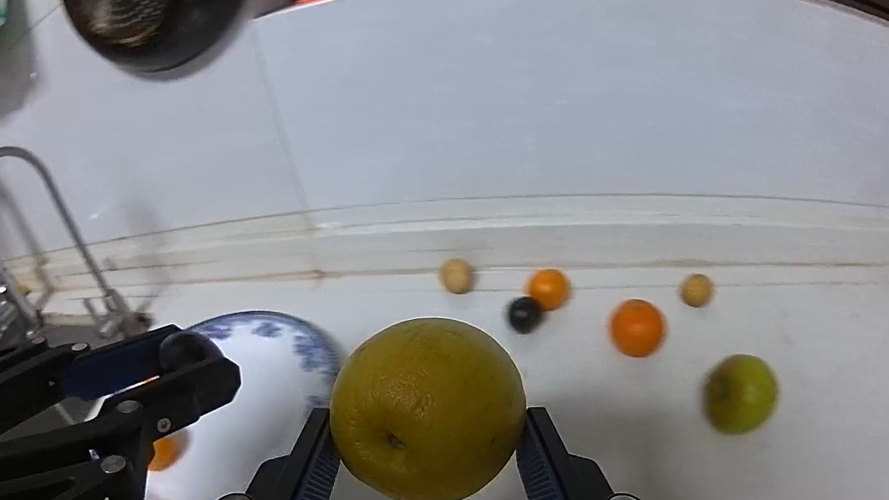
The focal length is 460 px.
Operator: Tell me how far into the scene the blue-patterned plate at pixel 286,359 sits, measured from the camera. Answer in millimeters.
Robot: 339 mm
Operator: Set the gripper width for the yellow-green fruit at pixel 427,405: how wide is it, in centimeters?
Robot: 4.6 cm
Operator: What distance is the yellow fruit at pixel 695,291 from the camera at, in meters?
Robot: 0.313 m
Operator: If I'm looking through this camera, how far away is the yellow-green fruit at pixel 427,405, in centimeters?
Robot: 9.8 cm
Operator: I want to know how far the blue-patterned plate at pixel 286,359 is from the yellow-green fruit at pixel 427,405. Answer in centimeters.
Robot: 26.5 cm
